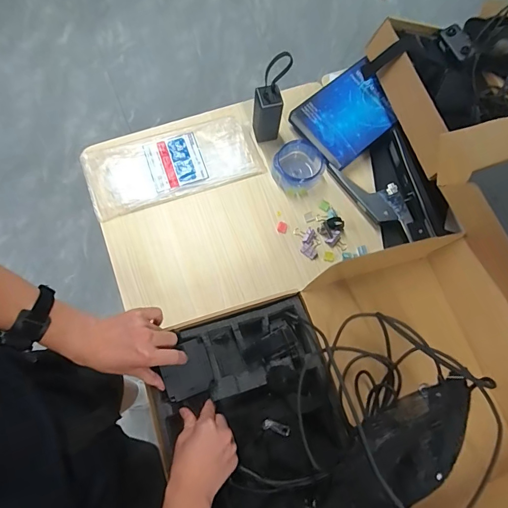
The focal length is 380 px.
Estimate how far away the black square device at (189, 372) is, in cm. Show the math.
Opposite edges: (178, 344), (195, 396)
Real size ≈ 8.3 cm
Size in the image = √((195 - 178)² + (396 - 344)²) = 55 px
Depth = focal length · real size / size in the image = 380 · 8.3 / 55 = 57.3 cm
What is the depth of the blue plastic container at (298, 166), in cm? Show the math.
Opposite edges: (278, 186), (316, 149)
Real size ≈ 11.7 cm
Size in the image = √((316 - 278)² + (186 - 149)²) = 53 px
Depth = focal length · real size / size in the image = 380 · 11.7 / 53 = 83.9 cm
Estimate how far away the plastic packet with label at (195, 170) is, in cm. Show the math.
Opposite edges: (88, 187), (252, 137)
Real size ≈ 38.1 cm
Size in the image = √((252 - 88)² + (187 - 137)²) = 171 px
Depth = focal length · real size / size in the image = 380 · 38.1 / 171 = 84.7 cm
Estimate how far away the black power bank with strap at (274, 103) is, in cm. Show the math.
Opposite edges: (279, 53), (260, 143)
Real size ≈ 18.9 cm
Size in the image = √((279 - 260)² + (143 - 53)²) = 92 px
Depth = focal length · real size / size in the image = 380 · 18.9 / 92 = 78.1 cm
